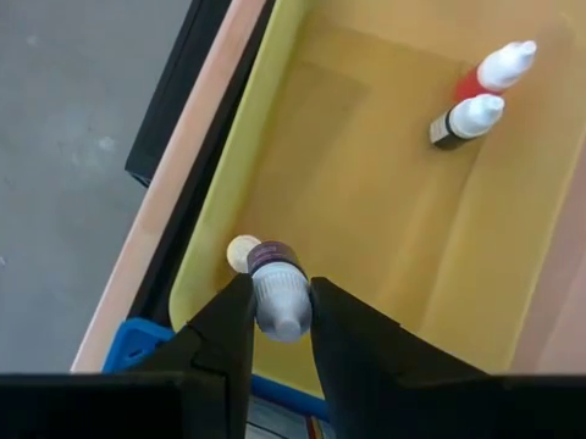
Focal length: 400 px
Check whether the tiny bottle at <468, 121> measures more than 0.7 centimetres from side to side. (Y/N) Y
